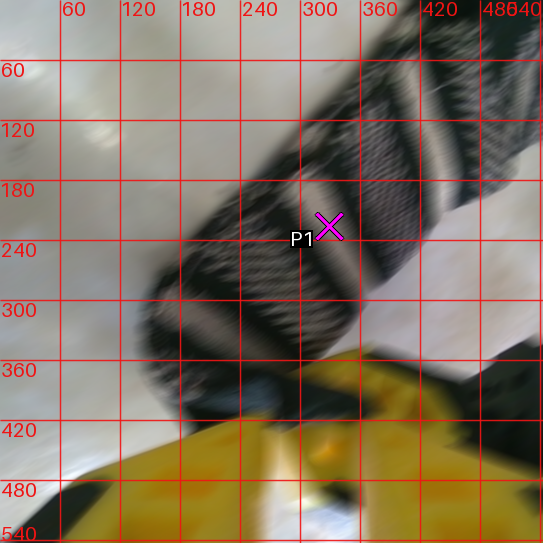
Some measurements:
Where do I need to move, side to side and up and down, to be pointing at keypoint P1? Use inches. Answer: 0.2 right and 1.0 up
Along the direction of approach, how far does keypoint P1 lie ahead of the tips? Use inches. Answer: 2.4
